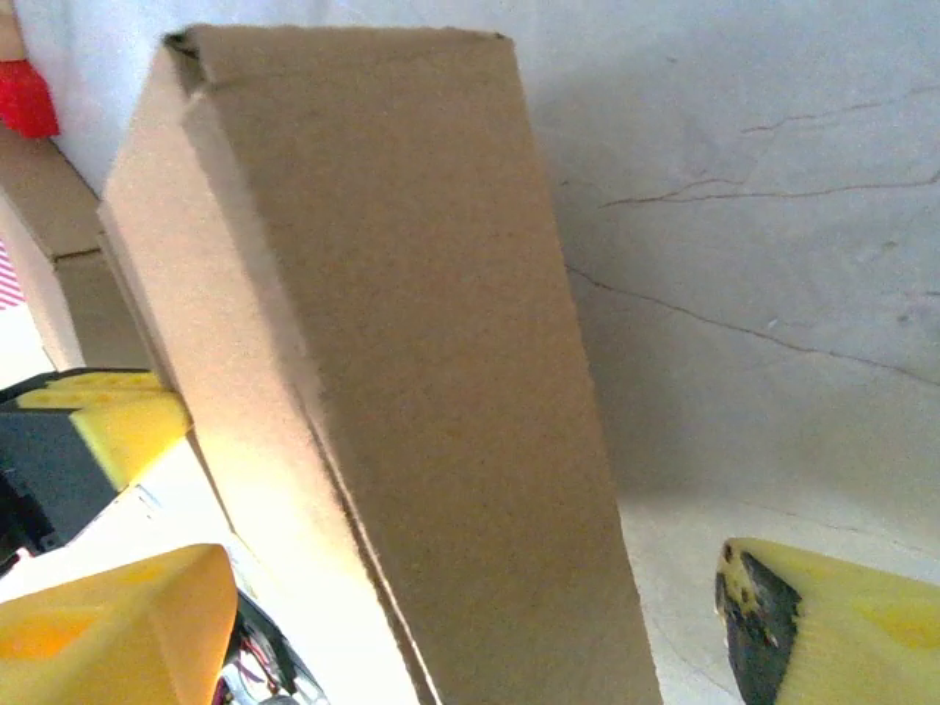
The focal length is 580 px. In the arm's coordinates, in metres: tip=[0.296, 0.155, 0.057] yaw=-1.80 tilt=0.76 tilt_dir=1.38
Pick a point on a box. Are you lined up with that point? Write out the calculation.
Box: pixel (301, 131)
Where the gripper would land if it went straight down: (629, 437)
Gap right in the image ≈ -0.009 m
Gap up in the image ≈ 0.068 m
Image right, in the arm's axes = (cos(yaw), sin(yaw)) = (cos(-1.80), sin(-1.80)) = (-0.227, -0.974)
Image up, in the arm's axes = (-sin(yaw), cos(yaw)) = (0.974, -0.227)
Move = gap right × image right + gap up × image up = -0.009 × (-0.227, -0.974) + 0.068 × (0.974, -0.227) = (0.068, -0.007) m
Target = tip + move = (0.296, 0.155) + (0.068, -0.007) = (0.364, 0.148) m
Length of the move = √(0.068² + (-0.007)²) = 0.068 m
Lined up (within 0.02 m)? 0.068 ≥ 0.02, so no
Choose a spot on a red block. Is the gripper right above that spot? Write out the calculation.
Red block: pixel (27, 110)
Where the gripper would land if it went straight down: (629, 437)
Gap right in the image ≈ -0.384 m
Gap up in the image ≈ 0.048 m
Image right, in the arm's axes = (cos(yaw), sin(yaw)) = (cos(-1.80), sin(-1.80)) = (-0.227, -0.974)
Image up, in the arm's axes = (-sin(yaw), cos(yaw)) = (0.974, -0.227)
Move = gap right × image right + gap up × image up = -0.384 × (-0.227, -0.974) + 0.048 × (0.974, -0.227) = (0.134, 0.363) m
Target = tip + move = (0.296, 0.155) + (0.134, 0.363) = (0.430, 0.518) m
Length of the move = √(0.134² + 0.363²) = 0.387 m
Lined up (within 0.02 m)? 0.387 ≥ 0.02, so no
